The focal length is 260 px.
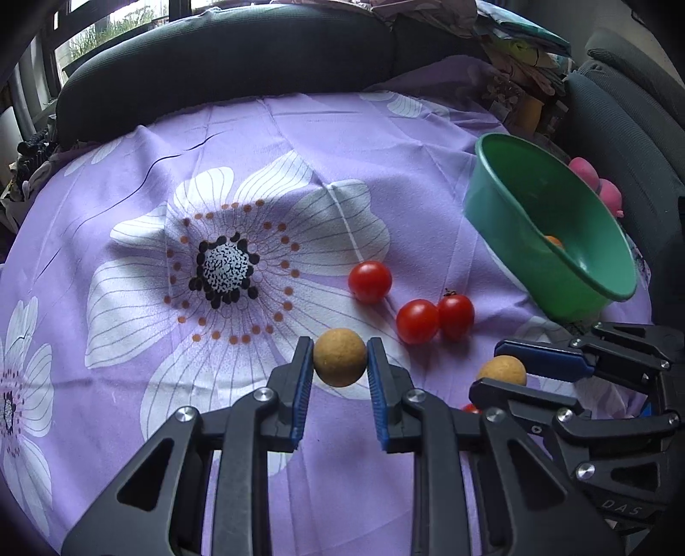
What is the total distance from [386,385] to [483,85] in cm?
67.8

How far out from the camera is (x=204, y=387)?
0.124 metres

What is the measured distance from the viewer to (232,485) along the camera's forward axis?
42 mm

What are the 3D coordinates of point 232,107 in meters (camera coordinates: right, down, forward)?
(-0.178, -0.275, 0.326)

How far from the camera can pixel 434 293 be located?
18.0 cm

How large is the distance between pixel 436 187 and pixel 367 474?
21.5 cm

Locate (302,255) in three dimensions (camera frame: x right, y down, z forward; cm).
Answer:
(-2.8, -1.6, 17.9)

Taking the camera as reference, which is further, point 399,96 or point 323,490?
point 399,96

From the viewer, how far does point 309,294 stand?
0.171 metres

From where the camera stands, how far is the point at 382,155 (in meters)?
0.274

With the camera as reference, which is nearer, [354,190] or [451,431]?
[451,431]

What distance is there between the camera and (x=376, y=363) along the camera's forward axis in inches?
3.93

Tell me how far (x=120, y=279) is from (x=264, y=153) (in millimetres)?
184

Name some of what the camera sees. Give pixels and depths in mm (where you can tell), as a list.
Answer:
- dark cushioned backrest [223, 55]
- tan round fruit [340, 363]: 106 mm
- purple flowered cloth [257, 140]: 261 mm

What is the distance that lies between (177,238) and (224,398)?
110 millimetres

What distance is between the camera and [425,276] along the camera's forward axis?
18.3 cm

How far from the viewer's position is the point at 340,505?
98 millimetres

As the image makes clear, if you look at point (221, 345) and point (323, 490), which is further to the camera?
point (221, 345)
